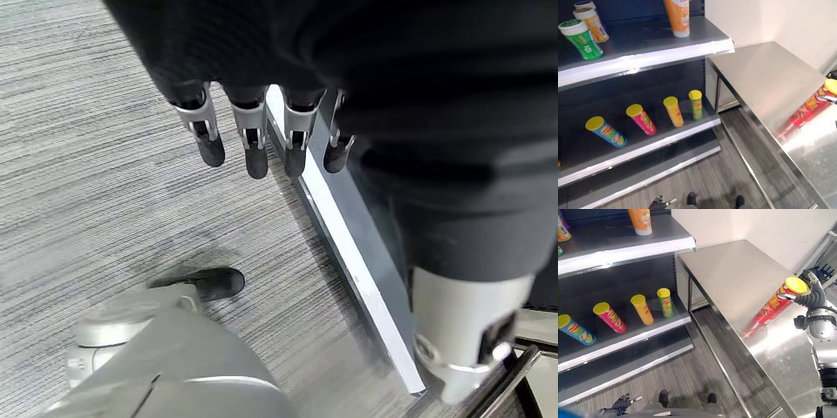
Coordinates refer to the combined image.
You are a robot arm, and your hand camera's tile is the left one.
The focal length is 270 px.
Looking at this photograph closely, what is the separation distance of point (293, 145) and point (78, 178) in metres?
0.51

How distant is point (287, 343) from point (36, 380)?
43.9cm

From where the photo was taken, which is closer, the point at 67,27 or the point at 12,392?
the point at 12,392

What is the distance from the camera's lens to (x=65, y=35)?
518mm

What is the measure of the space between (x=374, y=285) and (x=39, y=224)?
603 mm

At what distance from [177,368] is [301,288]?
1.520 feet

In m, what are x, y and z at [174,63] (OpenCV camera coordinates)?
(-0.028, -0.041, 0.070)

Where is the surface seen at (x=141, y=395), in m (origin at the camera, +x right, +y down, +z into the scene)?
(-0.064, 0.076, 0.122)

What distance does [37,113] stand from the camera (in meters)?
0.49

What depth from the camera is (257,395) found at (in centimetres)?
12.7

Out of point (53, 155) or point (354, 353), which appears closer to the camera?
point (53, 155)

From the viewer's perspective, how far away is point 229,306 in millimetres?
549

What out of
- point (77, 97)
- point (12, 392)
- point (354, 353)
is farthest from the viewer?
point (354, 353)

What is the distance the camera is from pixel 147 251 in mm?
521

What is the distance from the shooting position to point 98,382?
0.459 feet

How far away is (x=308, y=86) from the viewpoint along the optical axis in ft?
0.25

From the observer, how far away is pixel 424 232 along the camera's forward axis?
0.06 m

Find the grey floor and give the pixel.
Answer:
(79, 131)
